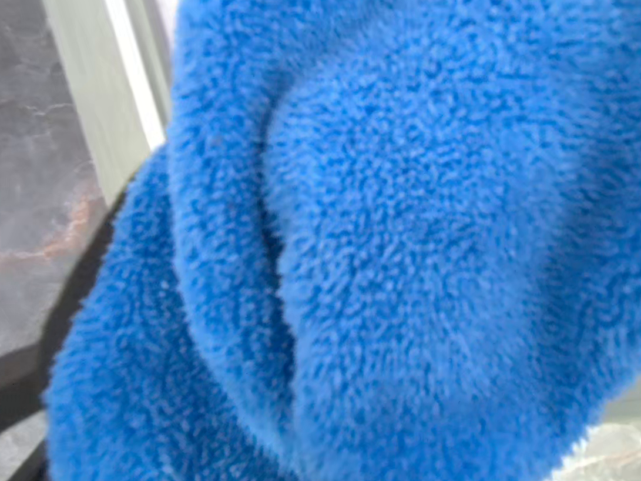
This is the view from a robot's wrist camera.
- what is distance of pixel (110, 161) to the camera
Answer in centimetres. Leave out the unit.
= 15.8
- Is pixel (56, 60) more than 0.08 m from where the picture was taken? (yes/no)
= yes
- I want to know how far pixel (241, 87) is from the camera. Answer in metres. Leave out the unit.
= 0.073
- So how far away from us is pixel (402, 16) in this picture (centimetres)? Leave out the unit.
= 6.6
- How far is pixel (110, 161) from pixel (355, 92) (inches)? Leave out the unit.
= 4.7
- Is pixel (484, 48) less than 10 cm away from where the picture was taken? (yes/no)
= yes
